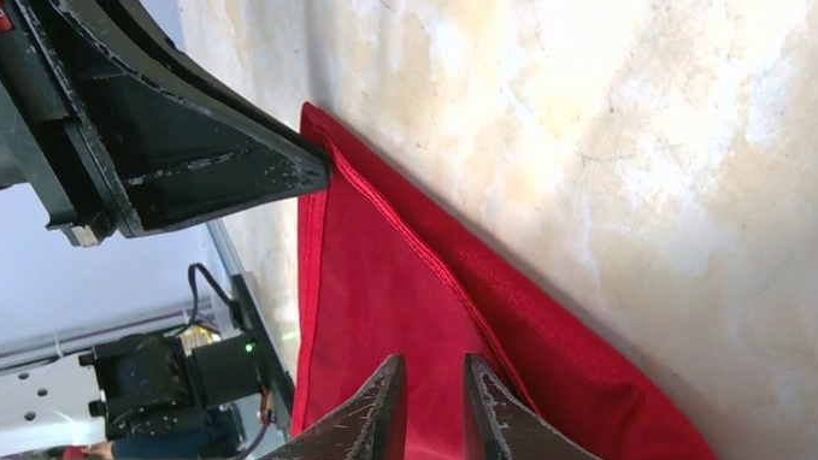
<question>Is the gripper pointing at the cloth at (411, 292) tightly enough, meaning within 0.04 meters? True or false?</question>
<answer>True</answer>
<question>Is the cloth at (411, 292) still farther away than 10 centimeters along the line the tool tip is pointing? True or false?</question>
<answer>False</answer>
